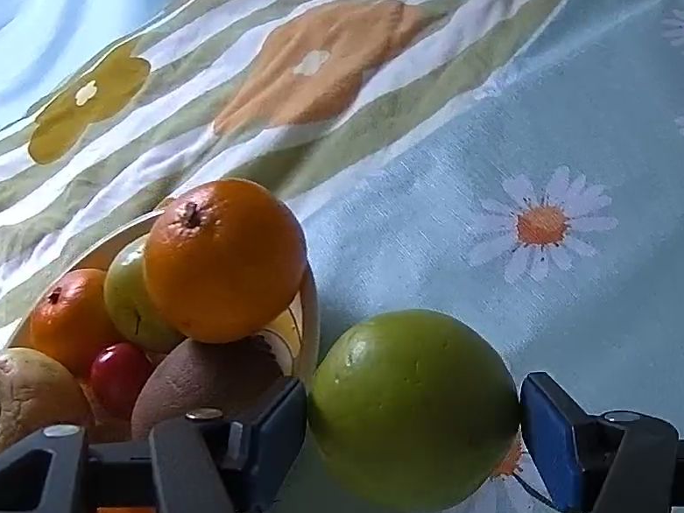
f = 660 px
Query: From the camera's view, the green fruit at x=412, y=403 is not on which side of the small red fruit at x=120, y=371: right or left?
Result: left
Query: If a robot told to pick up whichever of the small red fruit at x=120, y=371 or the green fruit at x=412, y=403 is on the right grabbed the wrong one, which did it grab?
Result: the small red fruit
